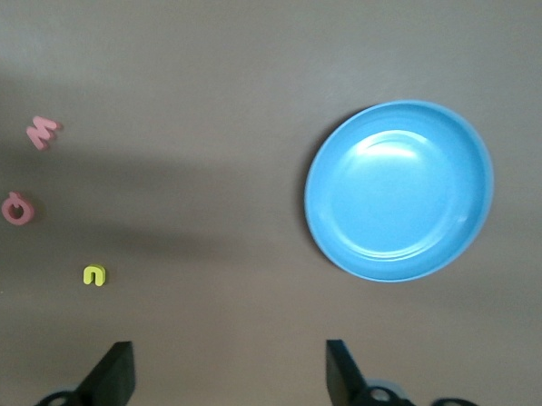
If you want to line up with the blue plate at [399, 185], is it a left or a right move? Right.
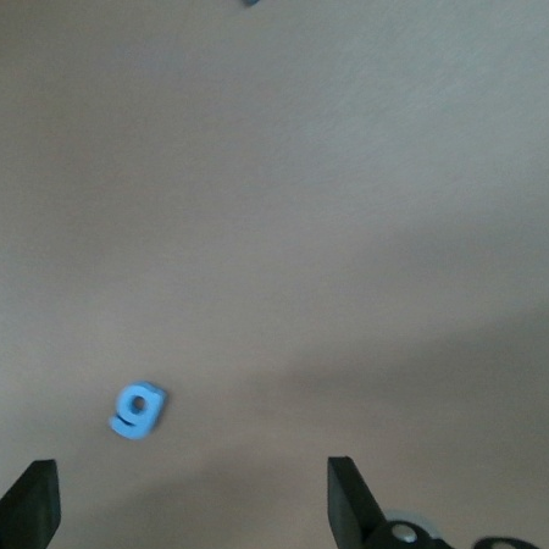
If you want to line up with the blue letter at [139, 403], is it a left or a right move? Left.
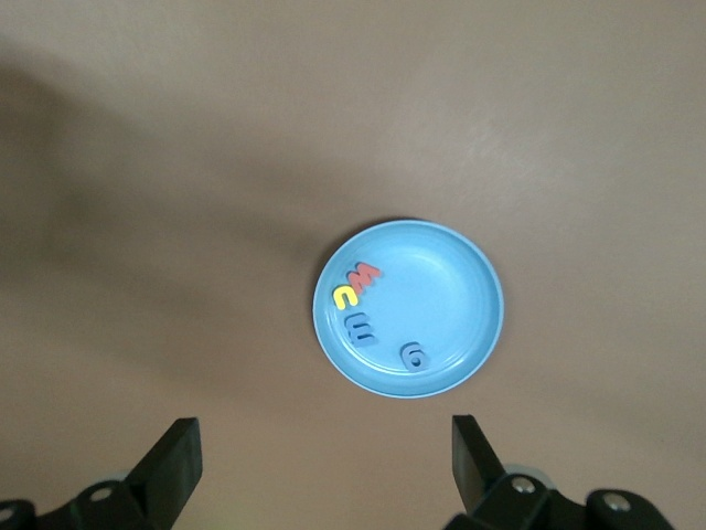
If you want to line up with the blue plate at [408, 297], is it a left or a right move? Right.
